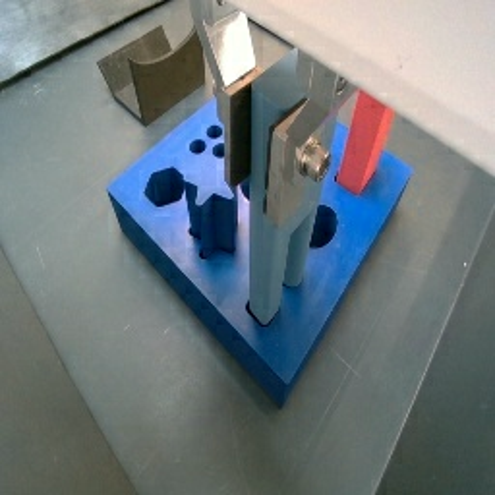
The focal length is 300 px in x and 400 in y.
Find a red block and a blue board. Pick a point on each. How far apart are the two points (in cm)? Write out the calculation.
Red block: at (372, 120), depth ≈ 25.3 cm
Blue board: at (215, 287), depth ≈ 25.3 cm
Difference across the image ≈ 16.8 cm
Depth difference = 25.3 - 25.3 = 0.0 cm
Total distance = sqrt(difference across the image^2 + depth difference^2) = sqrt(16.8^2 + 0.0^2) = 16.8 cm
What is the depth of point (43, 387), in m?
0.240
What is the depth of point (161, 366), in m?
0.274
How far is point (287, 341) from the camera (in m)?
0.231
